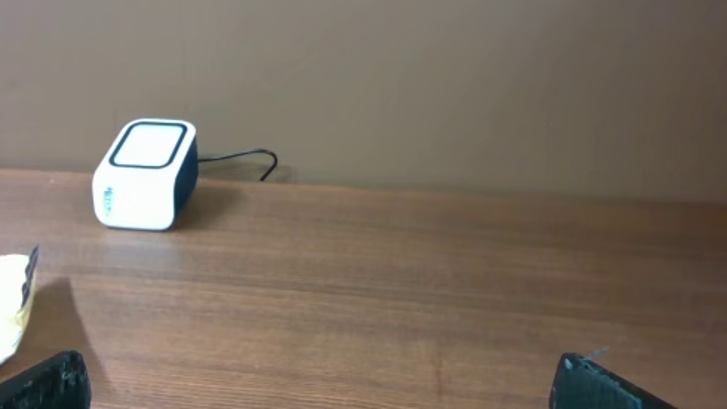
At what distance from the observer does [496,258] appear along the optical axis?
19.55 inches

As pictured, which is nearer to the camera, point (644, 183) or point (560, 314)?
point (560, 314)

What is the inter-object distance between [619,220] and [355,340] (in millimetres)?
385

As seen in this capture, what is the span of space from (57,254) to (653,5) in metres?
0.68

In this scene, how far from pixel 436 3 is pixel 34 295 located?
499 millimetres

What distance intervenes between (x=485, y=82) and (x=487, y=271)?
0.785 feet

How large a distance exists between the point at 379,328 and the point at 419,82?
0.32 m

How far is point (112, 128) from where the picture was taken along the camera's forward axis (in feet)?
2.00

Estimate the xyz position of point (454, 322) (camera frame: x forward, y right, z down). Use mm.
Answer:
(403, 74, 97)

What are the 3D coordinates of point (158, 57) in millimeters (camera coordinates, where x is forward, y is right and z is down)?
(568, -253, -182)

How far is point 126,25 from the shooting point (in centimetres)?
55.1

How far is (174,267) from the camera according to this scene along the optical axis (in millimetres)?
442

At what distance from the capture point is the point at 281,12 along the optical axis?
0.55m

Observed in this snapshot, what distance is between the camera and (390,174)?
63.8 centimetres

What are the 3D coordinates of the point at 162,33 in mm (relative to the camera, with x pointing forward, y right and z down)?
(556, -242, -206)

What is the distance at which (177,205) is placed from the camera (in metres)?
0.51

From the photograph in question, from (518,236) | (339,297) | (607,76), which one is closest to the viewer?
(339,297)

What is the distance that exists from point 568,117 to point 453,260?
0.26m

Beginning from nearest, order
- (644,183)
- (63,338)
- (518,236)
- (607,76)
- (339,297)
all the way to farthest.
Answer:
(63,338)
(339,297)
(518,236)
(607,76)
(644,183)

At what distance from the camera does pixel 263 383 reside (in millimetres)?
327

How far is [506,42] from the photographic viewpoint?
22.22 inches

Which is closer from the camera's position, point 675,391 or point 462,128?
point 675,391

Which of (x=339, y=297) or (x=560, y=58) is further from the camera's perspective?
(x=560, y=58)
